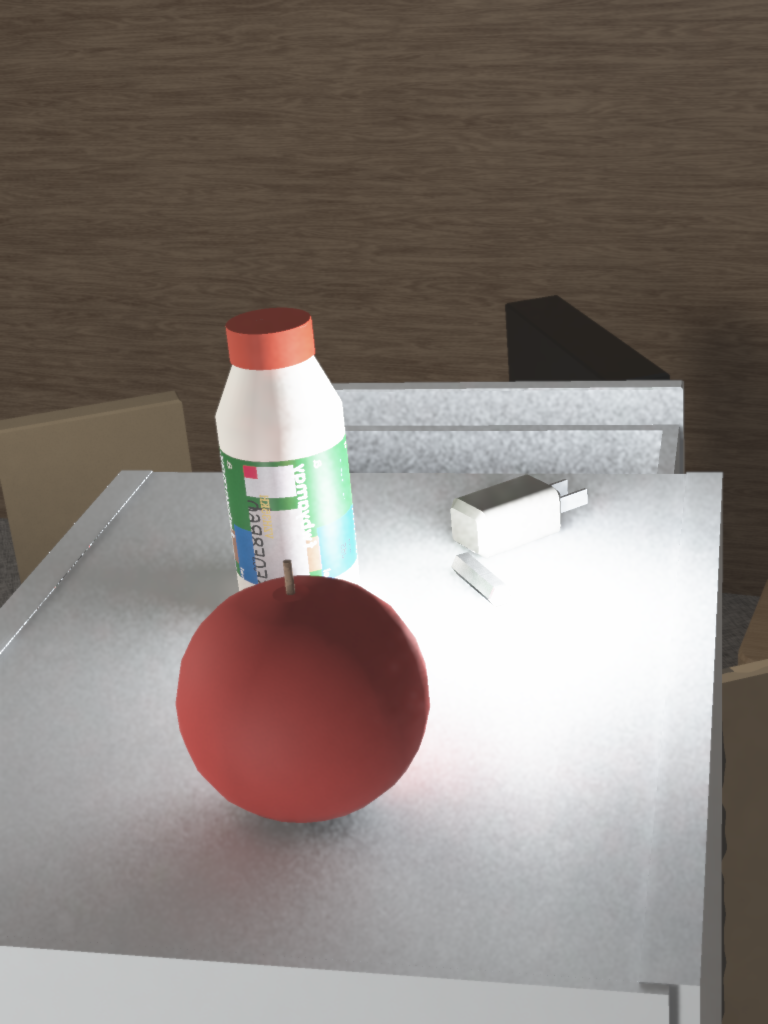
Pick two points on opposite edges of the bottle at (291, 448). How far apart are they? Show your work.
Actual size ≈ 4.4 cm
Endpoints: (221, 456), (345, 442)
Size in pixels = √((345 - 221)² + (456 - 442)²) = 125 px
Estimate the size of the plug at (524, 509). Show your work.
Actual size ≈ 5.8 cm
Endpoints: (452, 534), (585, 489)
Size in pixels = √((585 - 452)² + (534 - 489)²) = 140 px
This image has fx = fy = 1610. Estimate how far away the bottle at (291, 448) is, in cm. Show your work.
Depth = focal length × actual size / size in pixels = 1610 × 4.4 / 125 = 56.7 cm
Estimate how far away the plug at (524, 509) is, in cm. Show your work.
Depth = focal length × actual size / size in pixels = 1610 × 5.8 / 140 = 66.7 cm
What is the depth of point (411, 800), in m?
0.480
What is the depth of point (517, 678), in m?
0.540
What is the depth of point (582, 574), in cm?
60.5
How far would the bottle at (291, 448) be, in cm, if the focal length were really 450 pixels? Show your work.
Depth = focal length × actual size / size in pixels = 450 × 4.4 / 125 = 15.8 cm
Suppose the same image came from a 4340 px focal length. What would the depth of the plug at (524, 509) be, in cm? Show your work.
Depth = focal length × actual size / size in pixels = 4340 × 5.8 / 140 = 179.8 cm
